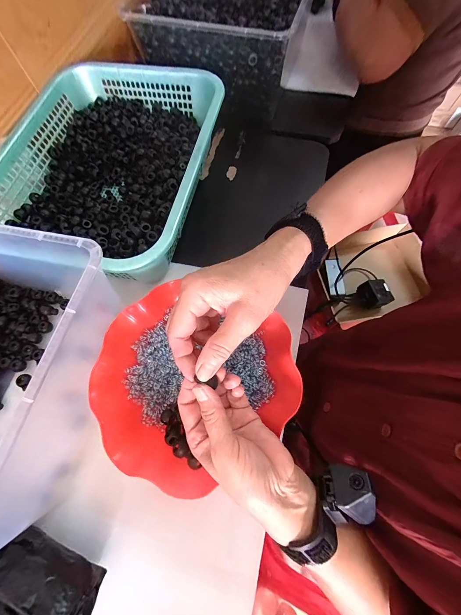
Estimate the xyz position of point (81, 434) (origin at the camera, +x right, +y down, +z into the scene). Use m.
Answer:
(-0.188, 0.163, 0.314)

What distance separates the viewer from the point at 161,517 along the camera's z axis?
0.948 ft

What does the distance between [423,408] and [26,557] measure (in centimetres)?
39.7

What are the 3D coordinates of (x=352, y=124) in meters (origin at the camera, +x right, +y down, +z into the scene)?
(0.286, -0.423, 0.614)

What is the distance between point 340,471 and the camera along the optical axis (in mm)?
213

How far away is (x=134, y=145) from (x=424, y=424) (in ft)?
1.876

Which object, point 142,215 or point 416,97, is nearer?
point 142,215

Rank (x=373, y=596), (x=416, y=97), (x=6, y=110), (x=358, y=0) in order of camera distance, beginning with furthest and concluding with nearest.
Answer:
(x=416, y=97), (x=358, y=0), (x=6, y=110), (x=373, y=596)

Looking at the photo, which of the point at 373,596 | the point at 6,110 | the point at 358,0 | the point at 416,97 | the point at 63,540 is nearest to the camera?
the point at 373,596

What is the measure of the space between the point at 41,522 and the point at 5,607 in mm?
65

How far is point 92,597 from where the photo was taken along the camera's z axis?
0.225m

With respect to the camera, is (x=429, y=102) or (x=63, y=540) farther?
(x=429, y=102)

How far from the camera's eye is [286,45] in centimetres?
39.8

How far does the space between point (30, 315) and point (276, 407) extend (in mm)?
368

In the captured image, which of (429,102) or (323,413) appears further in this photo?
(429,102)

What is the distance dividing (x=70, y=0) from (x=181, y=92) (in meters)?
0.251

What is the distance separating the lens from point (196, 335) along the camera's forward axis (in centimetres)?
23.3

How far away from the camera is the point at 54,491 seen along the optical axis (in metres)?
0.284

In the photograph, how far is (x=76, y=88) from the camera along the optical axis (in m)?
0.458

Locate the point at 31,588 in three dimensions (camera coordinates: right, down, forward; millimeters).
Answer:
(-173, 247, 211)

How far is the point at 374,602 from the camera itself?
0.698 feet

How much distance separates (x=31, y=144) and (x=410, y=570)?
692mm

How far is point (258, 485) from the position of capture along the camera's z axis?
192 mm
